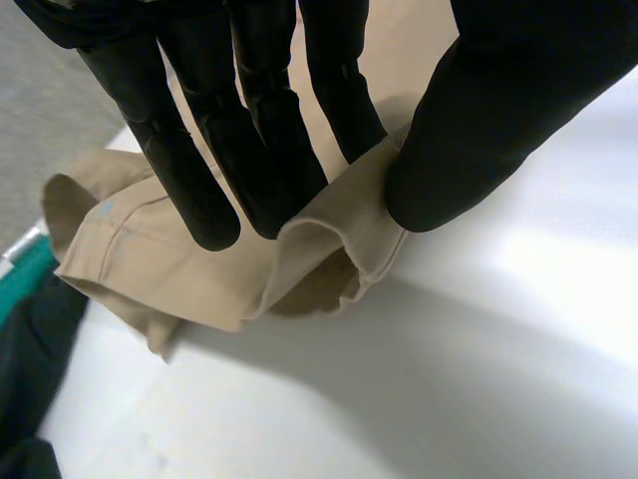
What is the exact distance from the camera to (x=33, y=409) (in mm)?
282

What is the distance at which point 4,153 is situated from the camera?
1.943 feet

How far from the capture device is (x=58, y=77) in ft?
2.018

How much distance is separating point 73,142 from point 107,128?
59mm

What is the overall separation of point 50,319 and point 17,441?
0.301 ft

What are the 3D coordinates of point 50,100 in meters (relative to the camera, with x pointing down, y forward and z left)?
(-0.226, 0.615, 0.428)

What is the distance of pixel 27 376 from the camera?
0.938ft

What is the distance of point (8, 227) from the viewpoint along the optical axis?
2.022 feet

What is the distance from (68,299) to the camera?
1.139 feet

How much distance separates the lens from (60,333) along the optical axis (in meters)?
0.322

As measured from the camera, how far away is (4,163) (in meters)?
0.595

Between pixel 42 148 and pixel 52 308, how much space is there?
1.370 feet

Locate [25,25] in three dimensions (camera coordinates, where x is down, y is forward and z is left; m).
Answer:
(-0.323, 0.577, 0.437)

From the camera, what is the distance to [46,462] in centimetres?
25.7

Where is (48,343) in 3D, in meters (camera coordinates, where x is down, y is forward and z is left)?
(0.081, 0.310, 0.217)
